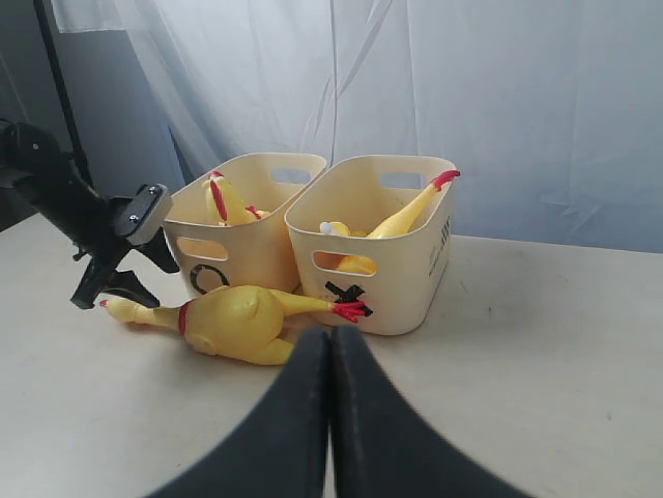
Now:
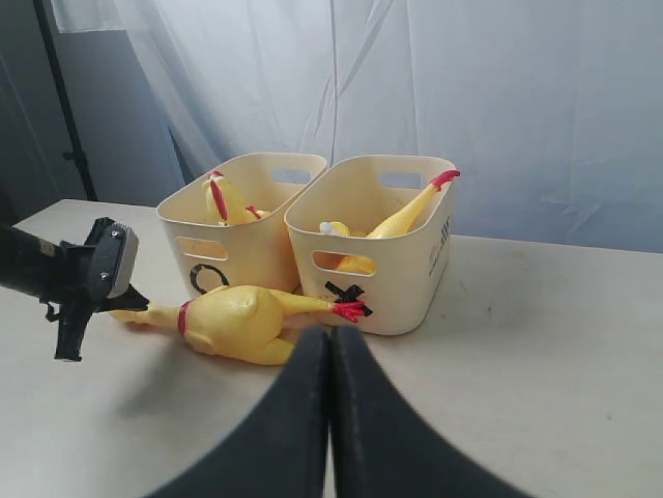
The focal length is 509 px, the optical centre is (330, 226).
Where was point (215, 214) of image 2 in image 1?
[216, 214]
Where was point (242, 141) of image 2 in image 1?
[243, 141]
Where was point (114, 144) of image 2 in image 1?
[114, 144]
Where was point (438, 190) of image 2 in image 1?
[438, 190]
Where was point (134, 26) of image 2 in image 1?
[134, 26]
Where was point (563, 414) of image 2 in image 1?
[562, 414]
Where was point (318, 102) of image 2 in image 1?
[318, 102]
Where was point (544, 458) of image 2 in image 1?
[544, 458]
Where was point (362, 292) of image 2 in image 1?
[362, 292]
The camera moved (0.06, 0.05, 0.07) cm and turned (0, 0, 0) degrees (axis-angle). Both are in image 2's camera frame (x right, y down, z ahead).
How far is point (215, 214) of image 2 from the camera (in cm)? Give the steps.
Same point in image 1: (216, 214)
Lens distortion: small
With the camera's turn undone = (216, 214) rotated by (0, 0, 0) degrees = (216, 214)
Disparity in x = 216 - 215 = 1 px, too small to triangulate
Estimated depth ~ 63.3 cm
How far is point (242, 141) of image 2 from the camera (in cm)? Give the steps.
Same point in image 1: (243, 141)
Lens distortion: small
With the camera's turn undone = (243, 141) rotated by (0, 0, 0) degrees = (243, 141)
Disparity in x = 243 - 242 = 1 px, too small to triangulate
Estimated depth ~ 115.6 cm
